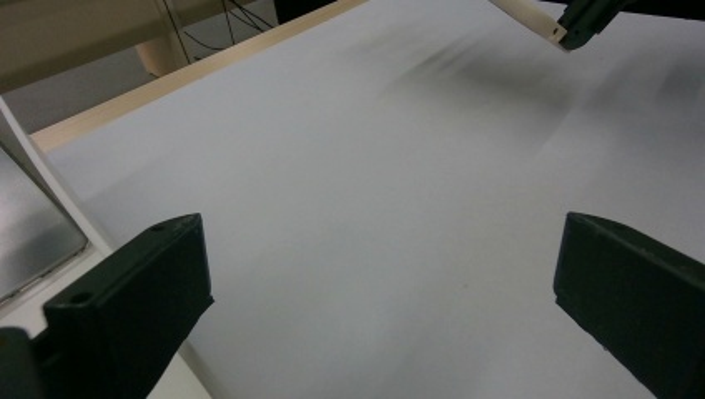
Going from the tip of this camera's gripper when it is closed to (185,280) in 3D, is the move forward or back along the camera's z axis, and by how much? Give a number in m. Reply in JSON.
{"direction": "back", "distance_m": 0.035}

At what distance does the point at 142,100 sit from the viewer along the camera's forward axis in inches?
16.85

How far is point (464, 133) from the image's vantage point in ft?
0.979

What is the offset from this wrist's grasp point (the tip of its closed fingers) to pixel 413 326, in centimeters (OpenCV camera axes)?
(2.2, 5.7, 7.1)

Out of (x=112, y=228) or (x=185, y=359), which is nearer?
(x=185, y=359)

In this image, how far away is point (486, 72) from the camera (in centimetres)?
36.7

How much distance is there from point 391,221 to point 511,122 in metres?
0.152

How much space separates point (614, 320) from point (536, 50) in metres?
0.394

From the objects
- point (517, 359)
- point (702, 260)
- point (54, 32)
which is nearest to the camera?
point (517, 359)

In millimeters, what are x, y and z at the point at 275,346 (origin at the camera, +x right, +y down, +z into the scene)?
(-39, 74, 181)

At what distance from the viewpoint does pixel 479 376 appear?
0.541 feet

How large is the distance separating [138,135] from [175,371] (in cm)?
24.0

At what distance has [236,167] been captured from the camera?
0.289 metres

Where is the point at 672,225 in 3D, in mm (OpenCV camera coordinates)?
(196, 15, 219)

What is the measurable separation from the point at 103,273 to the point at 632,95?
406 millimetres

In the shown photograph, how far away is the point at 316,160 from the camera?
28.7cm

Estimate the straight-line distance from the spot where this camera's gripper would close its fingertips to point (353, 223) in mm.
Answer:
125

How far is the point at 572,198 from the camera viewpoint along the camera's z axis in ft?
0.788

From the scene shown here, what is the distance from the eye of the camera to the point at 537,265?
0.206 m

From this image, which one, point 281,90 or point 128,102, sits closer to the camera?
point 281,90

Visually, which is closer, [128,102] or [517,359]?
[517,359]

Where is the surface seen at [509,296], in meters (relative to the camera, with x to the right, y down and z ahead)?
(0.084, 0.052, 0.193)

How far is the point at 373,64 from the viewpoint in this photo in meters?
0.399

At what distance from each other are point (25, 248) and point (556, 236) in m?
0.333

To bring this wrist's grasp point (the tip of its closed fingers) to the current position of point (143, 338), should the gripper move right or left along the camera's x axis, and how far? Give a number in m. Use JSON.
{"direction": "left", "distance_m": 0.048}

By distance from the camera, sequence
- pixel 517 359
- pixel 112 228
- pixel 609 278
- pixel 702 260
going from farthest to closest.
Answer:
pixel 112 228 → pixel 702 260 → pixel 517 359 → pixel 609 278

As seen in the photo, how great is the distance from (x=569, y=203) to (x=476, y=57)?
22.0cm
